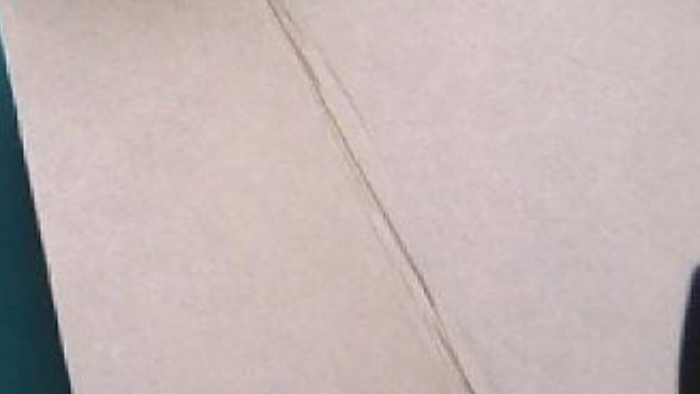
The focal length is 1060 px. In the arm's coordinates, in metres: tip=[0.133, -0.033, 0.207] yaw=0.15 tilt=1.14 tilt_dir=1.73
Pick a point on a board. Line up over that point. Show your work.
Board: pixel (570, 114)
Where the gripper would land: below the picture
Error right in the picture ≈ 0.085 m
Error up in the picture ≈ 0.164 m
Picture right, in the arm's axes = (cos(yaw), sin(yaw)) = (cos(0.15), sin(0.15)) = (0.989, 0.149)
Picture up, in the arm's axes = (-sin(yaw), cos(yaw)) = (-0.149, 0.989)
Move = error right · picture right + error up · picture up = 0.085 · (0.989, 0.149) + 0.164 · (-0.149, 0.989) = (0.060, 0.175) m
New position = tip + move = (0.133, -0.033) + (0.060, 0.175) = (0.193, 0.142) m
Length of the move = √(0.060² + 0.175²) = 0.185 m
Lined up already (within 0.02 m)? 0.185 ≥ 0.02, so no
